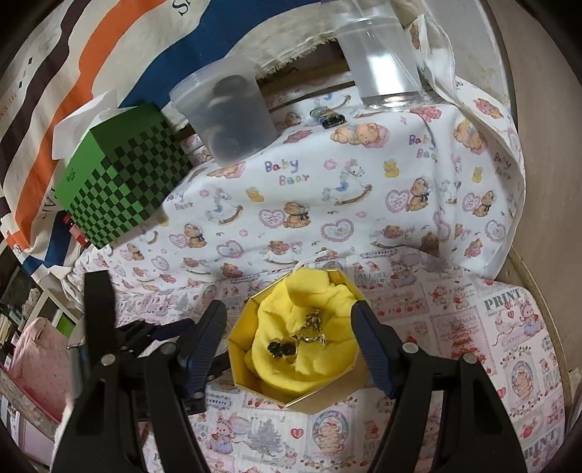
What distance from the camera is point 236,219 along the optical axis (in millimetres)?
243

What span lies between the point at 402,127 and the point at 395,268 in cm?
14.4

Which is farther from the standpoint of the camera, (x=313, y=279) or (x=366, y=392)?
(x=313, y=279)

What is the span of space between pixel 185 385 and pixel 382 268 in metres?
0.217

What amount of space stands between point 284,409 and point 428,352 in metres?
0.128

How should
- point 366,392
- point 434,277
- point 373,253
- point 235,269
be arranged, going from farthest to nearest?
point 235,269 → point 373,253 → point 434,277 → point 366,392

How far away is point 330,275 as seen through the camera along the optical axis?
7.55 inches

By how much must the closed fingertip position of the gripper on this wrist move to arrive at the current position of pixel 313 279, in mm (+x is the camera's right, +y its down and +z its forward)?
(20, -8, 60)

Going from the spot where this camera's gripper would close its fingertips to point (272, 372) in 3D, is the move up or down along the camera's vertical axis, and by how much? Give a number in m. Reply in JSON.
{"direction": "down", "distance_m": 0.061}

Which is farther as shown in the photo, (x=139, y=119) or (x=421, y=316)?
(x=139, y=119)

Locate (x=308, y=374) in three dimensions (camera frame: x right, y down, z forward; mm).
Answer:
(14, 96, 145)

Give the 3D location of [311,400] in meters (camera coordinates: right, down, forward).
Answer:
(0.014, 0.100, 0.119)

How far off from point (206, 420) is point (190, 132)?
36.7cm

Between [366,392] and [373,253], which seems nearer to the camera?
[366,392]

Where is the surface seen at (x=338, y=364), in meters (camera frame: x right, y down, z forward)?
(0.035, 0.084, 0.139)

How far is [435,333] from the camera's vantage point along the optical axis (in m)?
0.151

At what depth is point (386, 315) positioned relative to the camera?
0.184 meters

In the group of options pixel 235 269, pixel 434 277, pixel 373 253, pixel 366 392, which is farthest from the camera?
pixel 235 269

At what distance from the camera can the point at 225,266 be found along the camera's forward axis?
295 mm

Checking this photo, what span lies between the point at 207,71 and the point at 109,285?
198 millimetres

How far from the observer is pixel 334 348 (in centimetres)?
15.5

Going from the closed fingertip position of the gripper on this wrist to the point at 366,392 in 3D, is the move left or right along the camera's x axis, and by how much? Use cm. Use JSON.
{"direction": "right", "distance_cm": 5.8}

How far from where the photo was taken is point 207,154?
0.298 m

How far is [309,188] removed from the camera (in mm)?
197

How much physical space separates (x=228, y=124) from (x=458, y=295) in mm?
280

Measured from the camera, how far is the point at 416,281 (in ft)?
0.649

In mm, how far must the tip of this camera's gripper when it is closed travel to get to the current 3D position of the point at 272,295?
86
